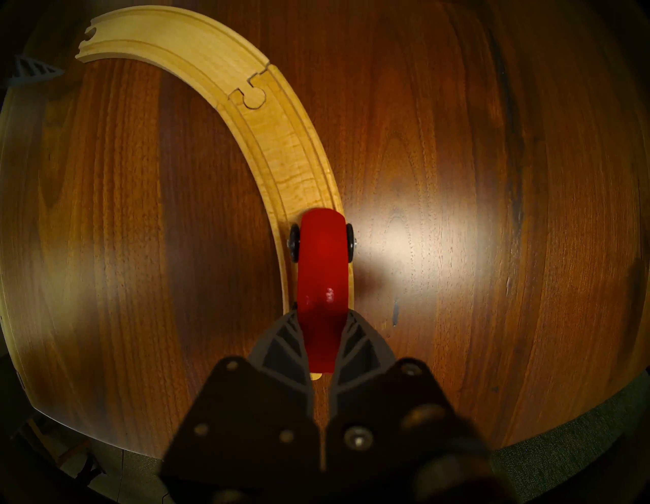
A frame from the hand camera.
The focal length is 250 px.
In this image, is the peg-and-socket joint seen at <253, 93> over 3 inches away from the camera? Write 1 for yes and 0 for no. 1
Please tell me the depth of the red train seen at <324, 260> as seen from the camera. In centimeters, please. Around 11.2 centimeters
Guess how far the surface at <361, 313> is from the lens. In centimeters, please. Around 15.0 centimeters
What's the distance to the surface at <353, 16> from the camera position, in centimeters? Around 12.8 centimeters
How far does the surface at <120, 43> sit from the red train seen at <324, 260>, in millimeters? Around 197 millimeters
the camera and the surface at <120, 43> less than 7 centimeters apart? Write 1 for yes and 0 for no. 0
